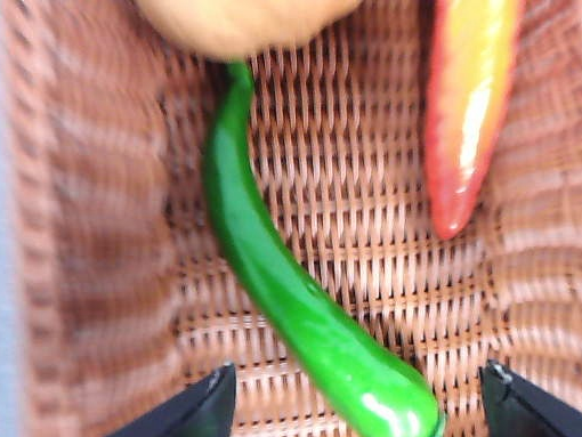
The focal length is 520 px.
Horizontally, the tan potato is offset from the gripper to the left.
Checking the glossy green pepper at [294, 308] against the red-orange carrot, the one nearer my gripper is the glossy green pepper.
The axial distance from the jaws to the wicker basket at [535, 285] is 87 millimetres.
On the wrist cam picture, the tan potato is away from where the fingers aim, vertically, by 92 millimetres up.
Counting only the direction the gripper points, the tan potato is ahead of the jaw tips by 88 millimetres.
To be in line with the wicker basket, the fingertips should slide 73 millimetres to the right.
